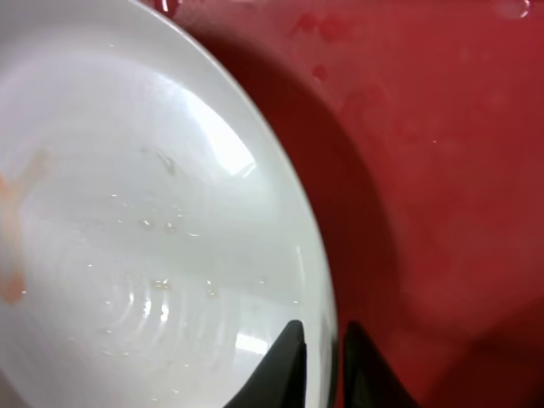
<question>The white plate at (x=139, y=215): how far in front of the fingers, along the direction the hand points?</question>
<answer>3.3 centimeters</answer>
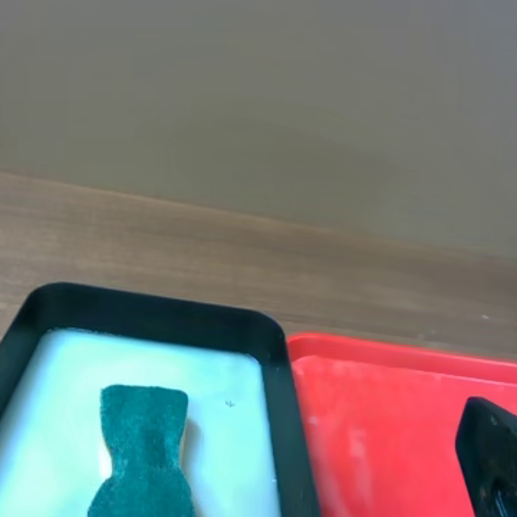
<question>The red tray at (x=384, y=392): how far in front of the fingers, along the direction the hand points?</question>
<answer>21.4 centimeters</answer>
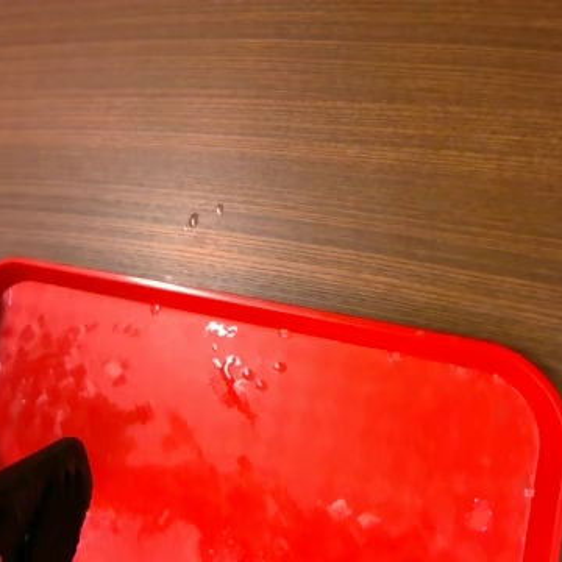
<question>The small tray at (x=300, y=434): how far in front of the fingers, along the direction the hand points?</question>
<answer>15.3 centimeters</answer>
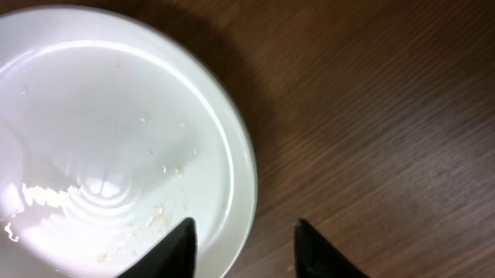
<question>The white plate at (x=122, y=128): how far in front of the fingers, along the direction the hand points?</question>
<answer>6.1 centimeters</answer>
